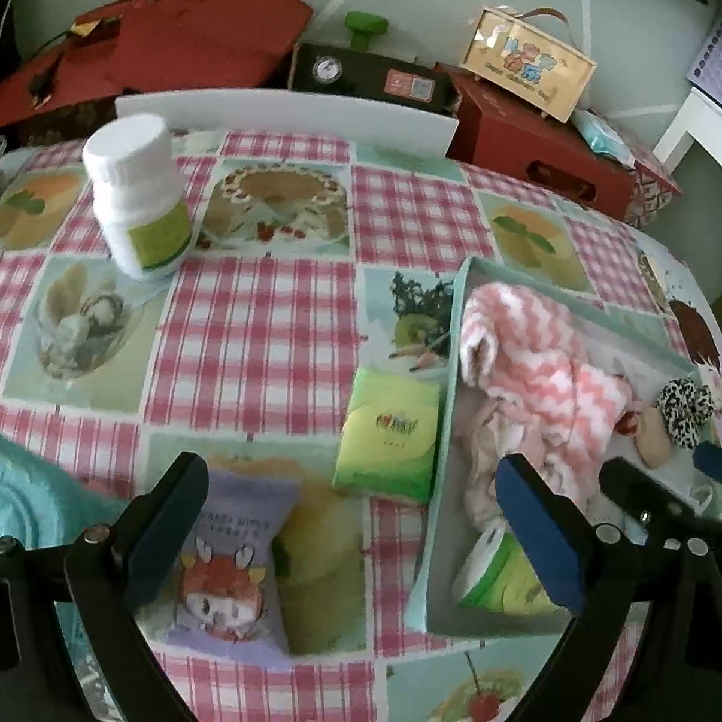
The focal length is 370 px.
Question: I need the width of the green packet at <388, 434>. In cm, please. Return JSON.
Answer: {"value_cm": 4.6}

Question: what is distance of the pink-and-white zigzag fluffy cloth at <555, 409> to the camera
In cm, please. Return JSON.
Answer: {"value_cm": 19.4}

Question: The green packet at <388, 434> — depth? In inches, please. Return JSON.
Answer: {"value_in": 6.8}

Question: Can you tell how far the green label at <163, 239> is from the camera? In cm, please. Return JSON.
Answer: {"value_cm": 19.4}

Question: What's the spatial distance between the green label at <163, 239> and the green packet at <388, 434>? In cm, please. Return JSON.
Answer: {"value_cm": 17.1}

